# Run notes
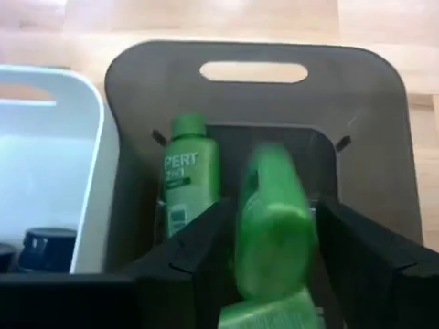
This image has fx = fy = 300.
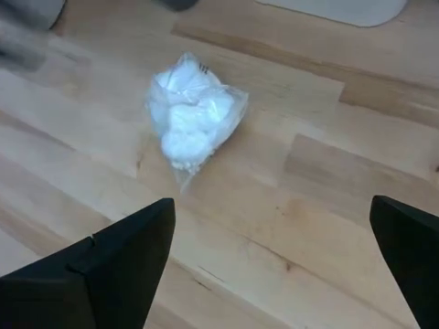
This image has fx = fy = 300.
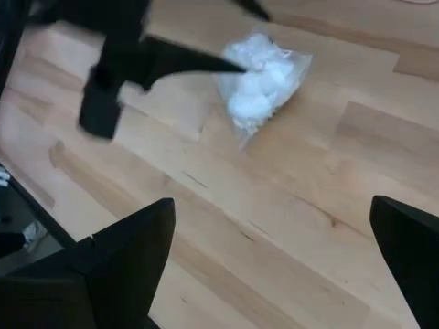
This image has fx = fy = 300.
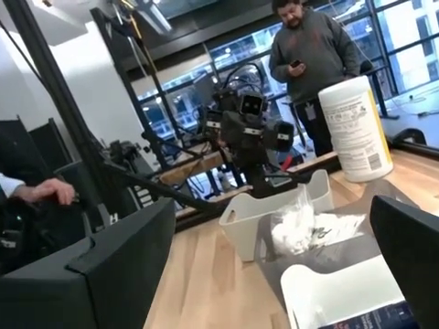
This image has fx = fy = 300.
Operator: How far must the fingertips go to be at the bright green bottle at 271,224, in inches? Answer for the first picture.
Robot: 0.8 inches
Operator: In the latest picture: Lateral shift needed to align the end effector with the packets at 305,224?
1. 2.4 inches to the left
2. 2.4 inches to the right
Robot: 2. 2.4 inches to the right
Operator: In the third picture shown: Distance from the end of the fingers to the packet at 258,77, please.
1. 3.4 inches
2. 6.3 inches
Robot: 2. 6.3 inches
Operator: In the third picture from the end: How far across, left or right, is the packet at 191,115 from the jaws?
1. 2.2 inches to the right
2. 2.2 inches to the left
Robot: 2. 2.2 inches to the left
